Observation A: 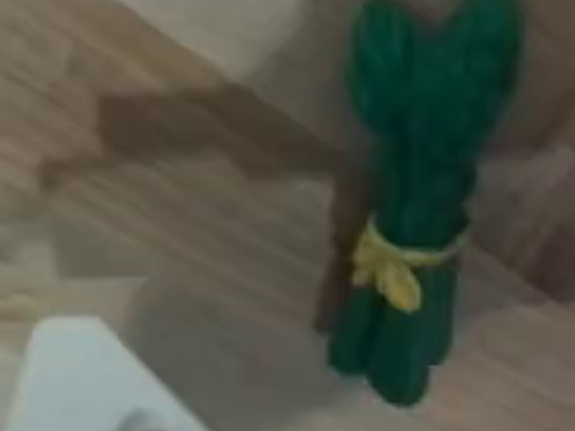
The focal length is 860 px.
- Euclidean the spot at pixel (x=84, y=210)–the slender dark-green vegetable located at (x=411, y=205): 7.2 centimetres
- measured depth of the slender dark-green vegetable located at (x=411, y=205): 17.9 centimetres
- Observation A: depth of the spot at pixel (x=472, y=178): 18.2 centimetres
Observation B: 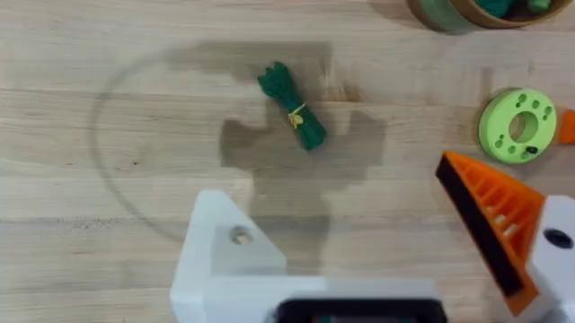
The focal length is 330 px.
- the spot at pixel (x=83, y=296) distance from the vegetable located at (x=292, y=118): 31.3 centimetres
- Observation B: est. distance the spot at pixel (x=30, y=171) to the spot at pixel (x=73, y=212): 6.2 centimetres
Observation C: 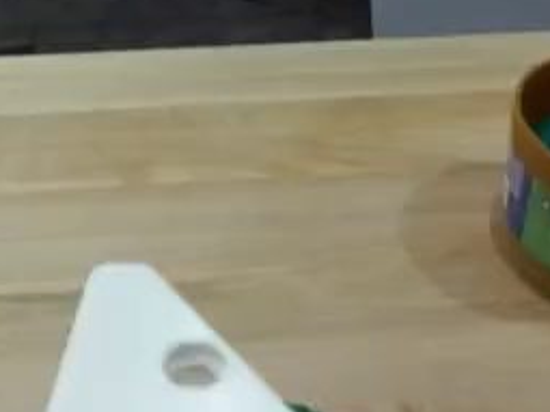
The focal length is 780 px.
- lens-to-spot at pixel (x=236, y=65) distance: 64.0 centimetres
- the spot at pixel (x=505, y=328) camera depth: 43.2 centimetres
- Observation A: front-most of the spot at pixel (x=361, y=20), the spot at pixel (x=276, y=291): the spot at pixel (x=361, y=20)
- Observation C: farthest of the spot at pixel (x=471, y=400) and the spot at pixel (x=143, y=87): the spot at pixel (x=143, y=87)
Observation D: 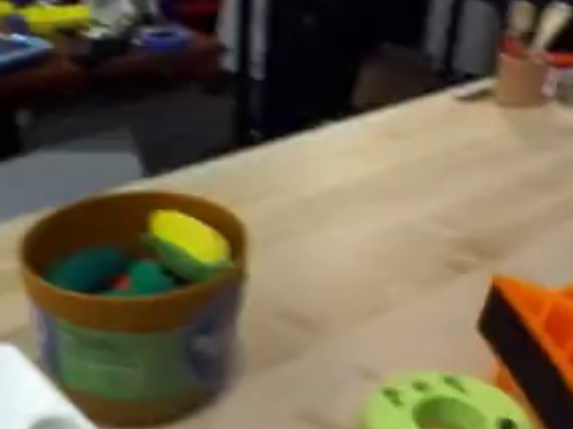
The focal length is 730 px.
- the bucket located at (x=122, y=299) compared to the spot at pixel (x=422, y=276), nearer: the bucket located at (x=122, y=299)
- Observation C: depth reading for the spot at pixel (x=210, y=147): 55.9 centimetres
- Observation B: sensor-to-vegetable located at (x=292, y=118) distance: 36.6 centimetres
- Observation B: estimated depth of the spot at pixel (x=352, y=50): 37.6 centimetres
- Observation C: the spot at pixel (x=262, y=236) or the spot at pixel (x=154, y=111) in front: the spot at pixel (x=262, y=236)
